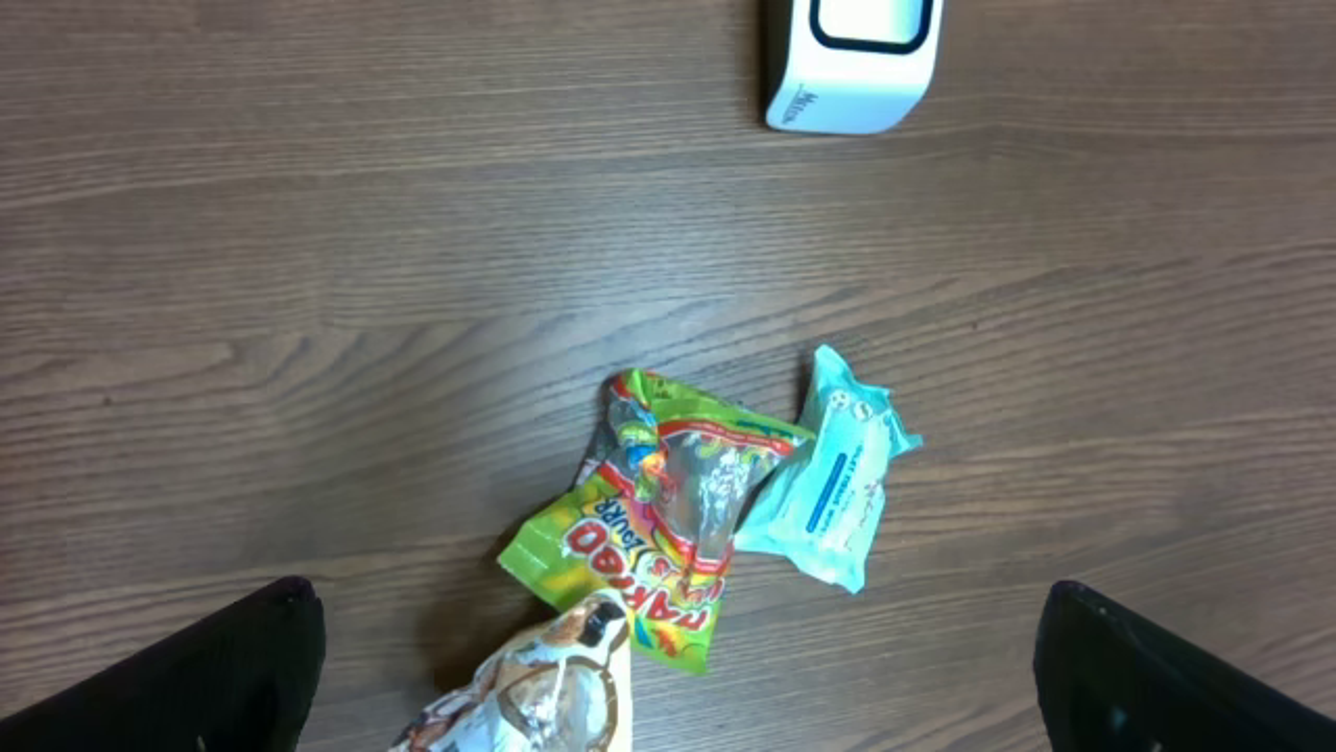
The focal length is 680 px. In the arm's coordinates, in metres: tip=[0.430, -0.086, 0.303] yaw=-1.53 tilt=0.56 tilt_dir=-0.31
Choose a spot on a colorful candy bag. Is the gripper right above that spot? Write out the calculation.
Colorful candy bag: at (633, 533)
Spot straight below the gripper: (557, 468)
Error right in the picture ≈ 0.039 m
Error up in the picture ≈ -0.034 m
Picture right, in the arm's axes = (cos(yaw), sin(yaw)) = (cos(-1.53), sin(-1.53)) = (0.041, -0.999)
Picture up, in the arm's axes = (-sin(yaw), cos(yaw)) = (0.999, 0.041)
Move = error right * picture right + error up * picture up = 0.039 * (0.041, -0.999) + (-0.034) * (0.999, 0.041) = (-0.032, -0.040) m
Goal = tip + move = (0.430, -0.086) + (-0.032, -0.040) = (0.398, -0.126) m
Length of the move = sqrt((-0.032)^2 + (-0.040)^2) = 0.051 m
Lined up (within 0.02 m)? 0.051 >= 0.02, so no
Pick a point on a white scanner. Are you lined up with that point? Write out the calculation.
White scanner: at (850, 49)
Spot straight below the gripper: (557, 468)
Error right in the picture ≈ 0.152 m
Error up in the picture ≈ 0.234 m
Picture right, in the arm's axes = (cos(yaw), sin(yaw)) = (cos(-1.53), sin(-1.53)) = (0.041, -0.999)
Picture up, in the arm's axes = (-sin(yaw), cos(yaw)) = (0.999, 0.041)
Move = error right * picture right + error up * picture up = 0.152 * (0.041, -0.999) + 0.234 * (0.999, 0.041) = (0.240, -0.142) m
Goal = tip + move = (0.430, -0.086) + (0.240, -0.142) = (0.670, -0.228) m
Length of the move = sqrt(0.240^2 + (-0.142)^2) = 0.279 m
Lined up (within 0.02 m)? 0.279 >= 0.02, so no
